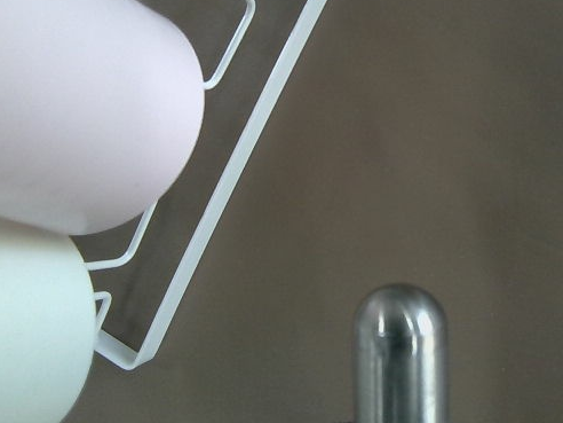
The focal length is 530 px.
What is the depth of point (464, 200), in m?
0.219
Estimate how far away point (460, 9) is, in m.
0.223
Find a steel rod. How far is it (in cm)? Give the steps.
Position in the image: (398, 349)
Edges: (355, 362), (445, 362)
Apparent size = 445 − 355 = 90 px
True size ≈ 2.0 cm
Depth = focal length × true size ÷ apparent size = 530 × 2.0 ÷ 90 = 11.8 cm
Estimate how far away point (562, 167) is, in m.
0.212
